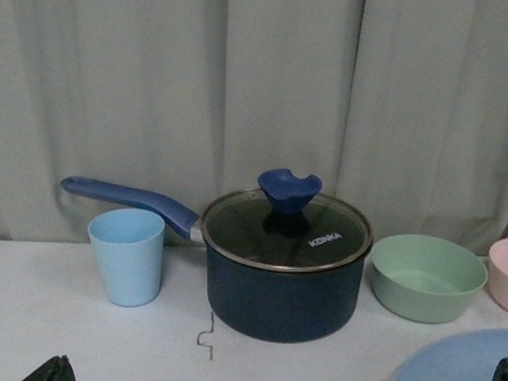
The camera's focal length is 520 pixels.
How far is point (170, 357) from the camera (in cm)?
48.2
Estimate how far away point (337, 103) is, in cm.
51.8
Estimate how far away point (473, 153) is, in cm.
56.5
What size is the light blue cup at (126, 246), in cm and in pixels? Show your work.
Actual size ≈ 10.3 cm
Edge pixels: (126, 209), (126, 305)
Apparent size = 305 − 209 = 96 px
